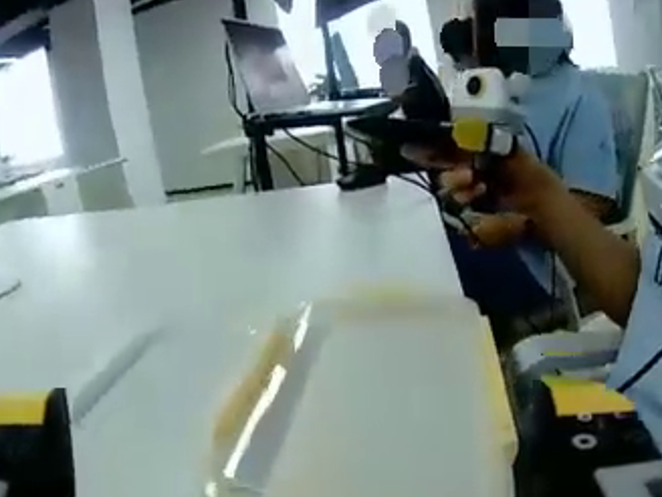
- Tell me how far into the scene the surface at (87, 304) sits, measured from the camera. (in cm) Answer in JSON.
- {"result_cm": 42}
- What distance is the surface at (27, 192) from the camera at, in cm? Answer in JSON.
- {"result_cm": 250}
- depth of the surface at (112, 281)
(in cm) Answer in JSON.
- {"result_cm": 48}
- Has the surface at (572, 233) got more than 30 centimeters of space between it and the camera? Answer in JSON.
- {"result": true}
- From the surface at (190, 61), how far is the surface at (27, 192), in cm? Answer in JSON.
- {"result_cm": 279}
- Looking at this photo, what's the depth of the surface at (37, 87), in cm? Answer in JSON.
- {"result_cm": 427}
